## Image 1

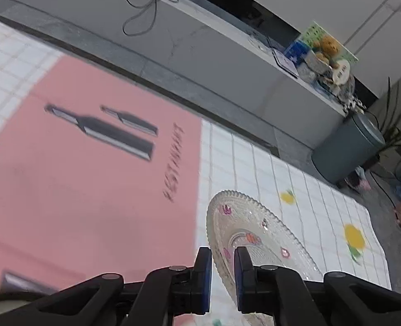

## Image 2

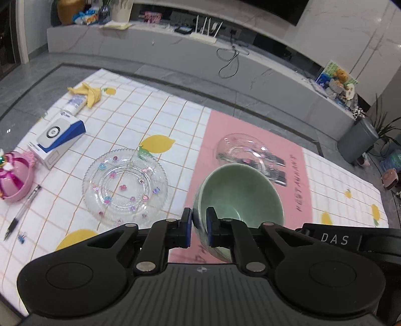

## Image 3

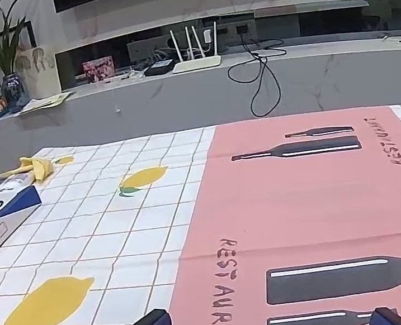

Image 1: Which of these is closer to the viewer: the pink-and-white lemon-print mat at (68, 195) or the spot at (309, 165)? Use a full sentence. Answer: Of the pink-and-white lemon-print mat at (68, 195) and the spot at (309, 165), the camera is closer to the pink-and-white lemon-print mat at (68, 195).
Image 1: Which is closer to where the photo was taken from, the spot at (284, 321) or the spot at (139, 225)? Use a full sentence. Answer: The spot at (284, 321) and the spot at (139, 225) differ in depth, and the closer of them is the spot at (284, 321).
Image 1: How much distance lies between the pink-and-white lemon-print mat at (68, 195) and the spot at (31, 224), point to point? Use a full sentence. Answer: The pink-and-white lemon-print mat at (68, 195) and the spot at (31, 224) sit about 5.9 centimeters from each other.
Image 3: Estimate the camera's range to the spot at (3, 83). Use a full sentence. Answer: The spot at (3, 83) has a depth from the camera of 181.6 centimeters.
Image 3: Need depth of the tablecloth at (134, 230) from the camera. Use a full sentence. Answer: As far as I can tell, the tablecloth at (134, 230) is 40.3 centimeters from the camera.
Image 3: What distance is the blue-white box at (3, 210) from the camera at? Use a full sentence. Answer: The scene depth at the blue-white box at (3, 210) is 45.6 centimeters.
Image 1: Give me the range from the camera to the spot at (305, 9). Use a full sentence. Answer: Seen from the camera, the spot at (305, 9) lies at a depth of 144.9 centimeters.
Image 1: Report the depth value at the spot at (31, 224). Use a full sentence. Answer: From the lens, the spot at (31, 224) is about 28.2 centimeters away.
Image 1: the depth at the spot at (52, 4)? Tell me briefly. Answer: The depth of the spot at (52, 4) is 121.9 centimeters.
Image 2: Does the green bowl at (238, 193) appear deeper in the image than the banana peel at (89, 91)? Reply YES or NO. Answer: NO.
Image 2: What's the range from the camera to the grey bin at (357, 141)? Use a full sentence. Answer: Seen from the camera, the grey bin at (357, 141) lies at a depth of 115.3 centimeters.
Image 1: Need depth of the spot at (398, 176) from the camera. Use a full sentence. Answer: From the lens, the spot at (398, 176) is about 222.5 centimeters away.
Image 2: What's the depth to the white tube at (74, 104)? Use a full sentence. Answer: The scene depth at the white tube at (74, 104) is 33.5 centimeters.
